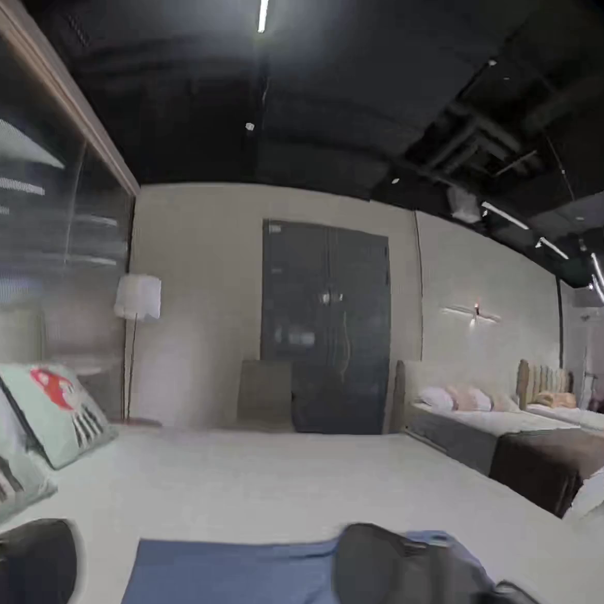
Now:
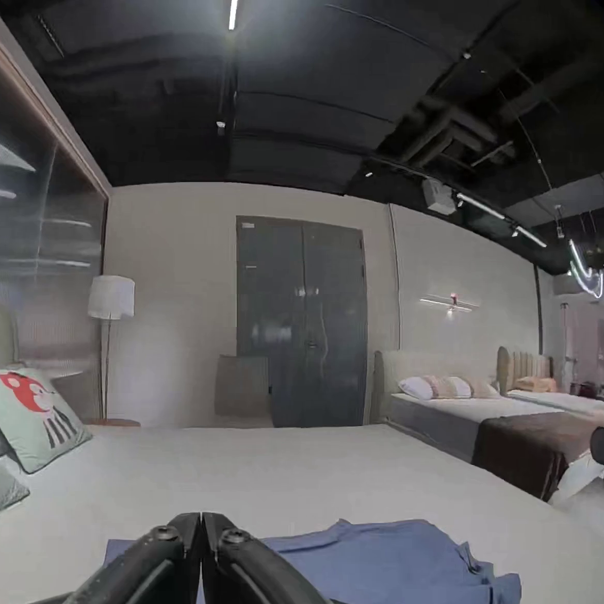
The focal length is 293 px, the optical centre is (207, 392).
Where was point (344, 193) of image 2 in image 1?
[370, 198]
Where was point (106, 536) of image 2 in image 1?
[138, 535]
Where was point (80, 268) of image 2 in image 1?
[107, 266]
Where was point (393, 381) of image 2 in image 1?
[414, 391]
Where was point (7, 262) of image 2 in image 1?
[37, 258]
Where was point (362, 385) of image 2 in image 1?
[384, 394]
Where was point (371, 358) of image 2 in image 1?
[393, 367]
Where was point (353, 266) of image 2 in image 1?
[378, 274]
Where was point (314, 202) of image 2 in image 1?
[341, 207]
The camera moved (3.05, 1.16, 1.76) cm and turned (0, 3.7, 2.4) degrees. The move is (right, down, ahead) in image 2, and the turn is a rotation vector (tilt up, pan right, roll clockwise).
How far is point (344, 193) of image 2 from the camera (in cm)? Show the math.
In image 1: (370, 198)
Lens distortion: too large to triangulate
Estimated depth ≈ 267.2 cm
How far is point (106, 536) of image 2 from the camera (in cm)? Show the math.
In image 1: (138, 535)
Lens distortion: too large to triangulate
Estimated depth ≈ 51.2 cm
